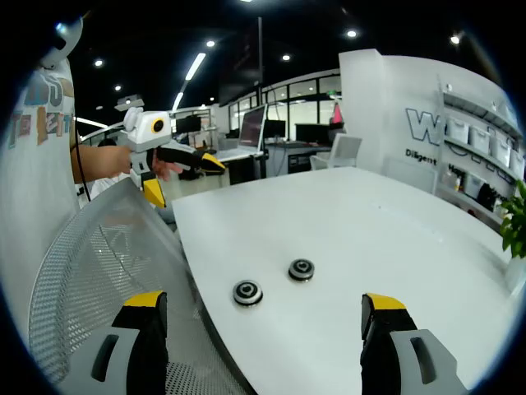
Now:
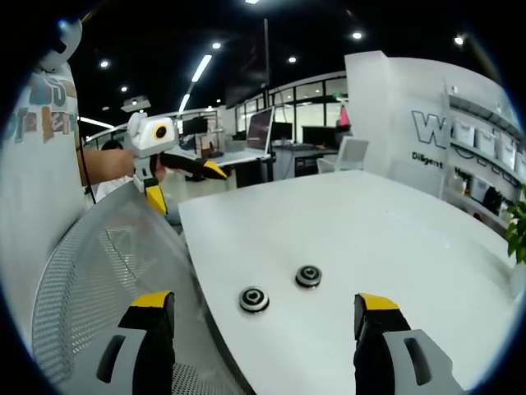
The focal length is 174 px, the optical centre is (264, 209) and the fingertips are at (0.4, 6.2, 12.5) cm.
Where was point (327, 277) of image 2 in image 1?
[320, 271]
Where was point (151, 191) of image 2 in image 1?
[149, 184]
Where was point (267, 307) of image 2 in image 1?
[261, 300]
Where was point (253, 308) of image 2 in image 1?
[247, 301]
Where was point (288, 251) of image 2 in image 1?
[281, 245]
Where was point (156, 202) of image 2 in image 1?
[154, 196]
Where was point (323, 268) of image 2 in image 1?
[315, 262]
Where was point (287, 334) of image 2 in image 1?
[281, 326]
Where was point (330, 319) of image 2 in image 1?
[324, 311]
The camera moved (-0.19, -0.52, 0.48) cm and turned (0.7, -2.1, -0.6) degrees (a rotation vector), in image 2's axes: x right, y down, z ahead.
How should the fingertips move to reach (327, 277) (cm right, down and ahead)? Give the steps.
Same point in image 1: (320, 271)
Lens distortion: small
Without the rotation = (320, 271) rotated by (-0.7, 2.1, 0.6) degrees = (327, 275)
Parallax in y = 275 − 277 = -2 px, too small to triangulate
Depth by eye ≈ 27.5 cm
Right of the camera ≈ 11.0 cm
Down from the camera ≈ 11.9 cm
Offset = (right, down, depth) − fingertips = (11.0, 11.9, 27.5) − (0.4, 6.2, 12.5) = (10.6, 5.7, 15.0) cm
Would closing now pinch that exact spot? no
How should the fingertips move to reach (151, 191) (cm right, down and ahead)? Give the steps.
Same point in image 1: (149, 184)
Lens distortion: too large to triangulate
Depth by eye ≈ 21.9 cm
Right of the camera ≈ -16.9 cm
Down from the camera ≈ -2.7 cm
Offset = (right, down, depth) − fingertips = (-16.9, -2.7, 21.9) − (0.4, 6.2, 12.5) = (-17.3, -8.9, 9.4) cm
Would closing now pinch that exact spot? no
